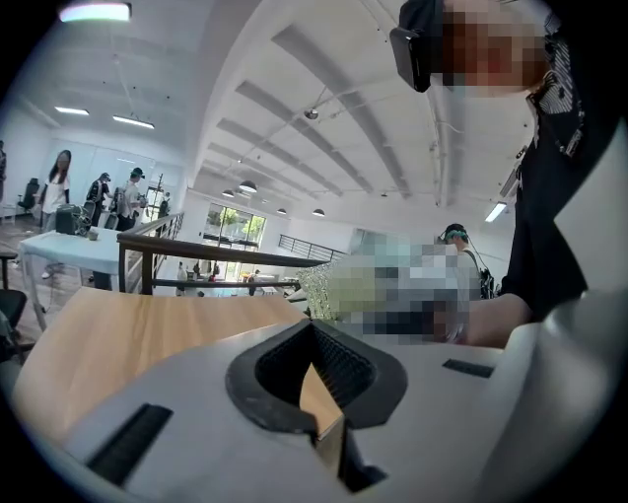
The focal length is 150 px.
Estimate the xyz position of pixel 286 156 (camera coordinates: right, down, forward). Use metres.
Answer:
(-0.863, -3.018, 4.151)

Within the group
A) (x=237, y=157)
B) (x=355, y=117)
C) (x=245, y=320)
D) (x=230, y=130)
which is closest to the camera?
(x=245, y=320)

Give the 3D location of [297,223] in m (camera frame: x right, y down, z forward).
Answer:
(-0.832, -1.399, 7.230)

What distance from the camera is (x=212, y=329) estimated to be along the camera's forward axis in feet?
1.65

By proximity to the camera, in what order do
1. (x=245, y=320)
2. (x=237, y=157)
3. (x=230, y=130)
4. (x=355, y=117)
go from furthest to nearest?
(x=237, y=157), (x=230, y=130), (x=355, y=117), (x=245, y=320)

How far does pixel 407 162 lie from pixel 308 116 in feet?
8.98

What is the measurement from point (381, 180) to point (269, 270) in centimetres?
599.6

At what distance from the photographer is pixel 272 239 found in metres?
7.30

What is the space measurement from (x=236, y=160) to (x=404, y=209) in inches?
244.75

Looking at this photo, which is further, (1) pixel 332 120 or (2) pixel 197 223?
(2) pixel 197 223

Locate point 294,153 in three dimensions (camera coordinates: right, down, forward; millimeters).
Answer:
(-594, -3021, 4021)

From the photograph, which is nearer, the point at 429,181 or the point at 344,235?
the point at 429,181

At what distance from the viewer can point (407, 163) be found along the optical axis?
9.645 feet

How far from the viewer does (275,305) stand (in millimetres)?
893

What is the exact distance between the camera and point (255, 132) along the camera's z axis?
10.420 ft

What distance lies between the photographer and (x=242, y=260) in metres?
0.91

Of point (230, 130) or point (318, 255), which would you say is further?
point (318, 255)

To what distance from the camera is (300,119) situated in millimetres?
2584

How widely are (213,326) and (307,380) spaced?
0.43 metres

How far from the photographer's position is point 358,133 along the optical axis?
2610 mm

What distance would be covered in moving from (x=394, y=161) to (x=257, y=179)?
5356 millimetres

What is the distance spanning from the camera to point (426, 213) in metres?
4.23

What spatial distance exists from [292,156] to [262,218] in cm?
382.4
